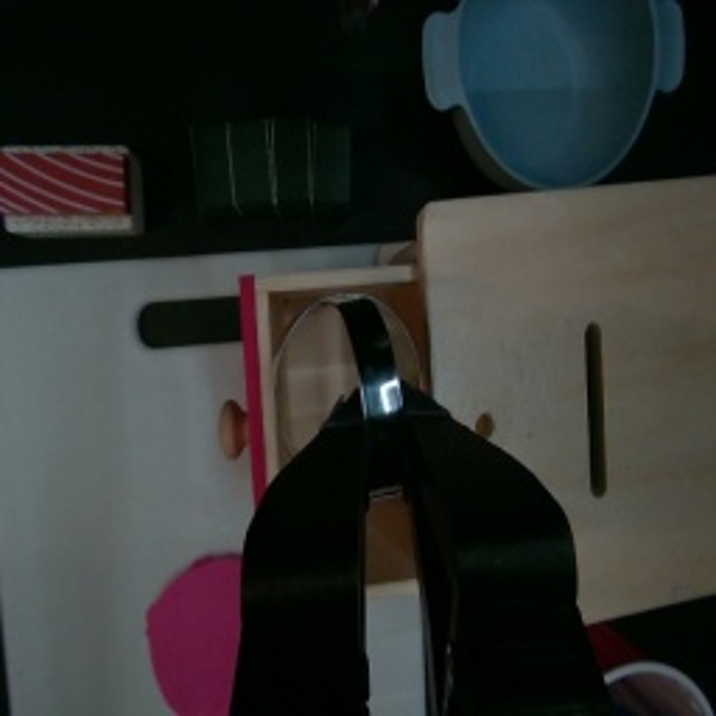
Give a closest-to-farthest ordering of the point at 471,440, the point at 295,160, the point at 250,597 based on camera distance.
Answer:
the point at 250,597, the point at 471,440, the point at 295,160

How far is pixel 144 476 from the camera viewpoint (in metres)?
0.299

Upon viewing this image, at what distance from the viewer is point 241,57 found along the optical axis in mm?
302

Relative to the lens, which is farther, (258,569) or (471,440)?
(471,440)

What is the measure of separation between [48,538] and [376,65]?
335mm

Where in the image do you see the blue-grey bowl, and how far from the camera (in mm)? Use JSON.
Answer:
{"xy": [555, 79], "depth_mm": 318}

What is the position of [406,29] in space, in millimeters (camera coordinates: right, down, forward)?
(38, -179, 315)

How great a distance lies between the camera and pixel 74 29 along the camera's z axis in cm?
29.3

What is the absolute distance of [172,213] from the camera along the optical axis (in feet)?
0.980

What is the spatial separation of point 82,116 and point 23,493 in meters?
0.195

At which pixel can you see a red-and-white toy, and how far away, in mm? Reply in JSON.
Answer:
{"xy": [71, 191], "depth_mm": 258}

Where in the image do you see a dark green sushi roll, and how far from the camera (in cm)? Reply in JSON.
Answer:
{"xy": [283, 163], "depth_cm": 27.5}

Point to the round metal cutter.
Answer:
[289, 351]

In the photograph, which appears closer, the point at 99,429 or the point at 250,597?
the point at 250,597

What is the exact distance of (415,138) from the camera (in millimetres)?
316

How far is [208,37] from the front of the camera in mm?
300

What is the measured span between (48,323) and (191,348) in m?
0.094

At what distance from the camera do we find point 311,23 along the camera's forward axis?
0.307m

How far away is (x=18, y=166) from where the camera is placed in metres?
0.255

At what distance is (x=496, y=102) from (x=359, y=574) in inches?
12.28

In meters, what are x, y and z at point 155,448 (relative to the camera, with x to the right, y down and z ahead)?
(-0.137, 0.046, 0.300)
